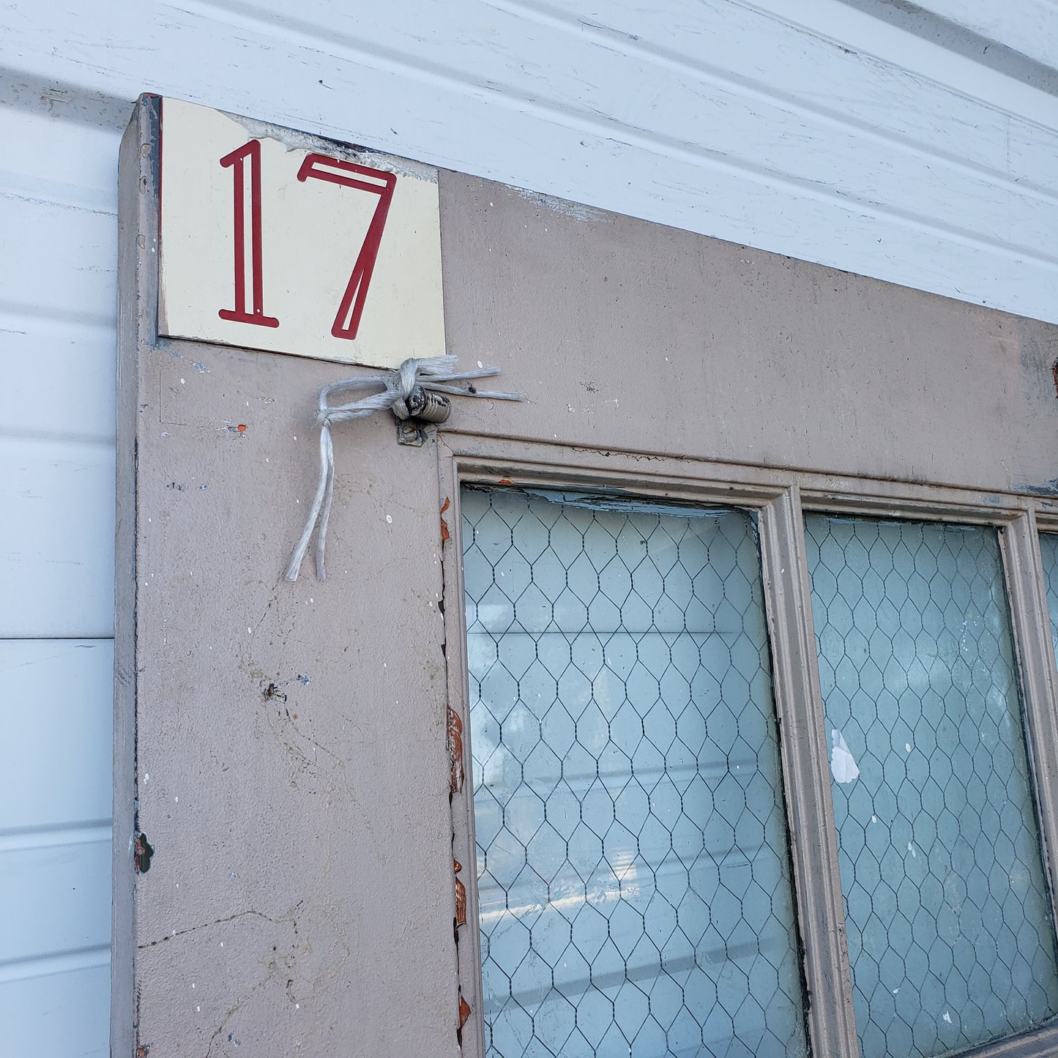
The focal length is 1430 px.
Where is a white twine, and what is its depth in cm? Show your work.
Position in the image: (361, 409)
Edges: (285, 575), (441, 356)
Apparent size = sqrt((441 - 285)^2 + (575 - 356)^2) = 269 px
Real size ≈ 11.3 cm
Depth = focal length * real size / apparent size = 1430 * 11.3 / 269 = 60.1 cm
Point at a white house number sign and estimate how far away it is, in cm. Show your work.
Position in the image: (296, 242)
Edges: (161, 183), (442, 310)
Apparent size = sqrt((442 - 161)^2 + (310 - 183)^2) = 308 px
Real size ≈ 13.1 cm
Depth = focal length * real size / apparent size = 1430 * 13.1 / 308 = 60.8 cm
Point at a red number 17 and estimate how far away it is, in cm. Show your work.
Position in the image: (254, 233)
Edges: (235, 322), (351, 163)
Apparent size = sqrt((351 - 235)^2 + (322 - 163)^2) = 197 px
Real size ≈ 8.4 cm
Depth = focal length * real size / apparent size = 1430 * 8.4 / 197 = 61.0 cm
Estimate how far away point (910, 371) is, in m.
0.794
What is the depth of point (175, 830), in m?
0.538
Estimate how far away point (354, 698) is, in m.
0.580
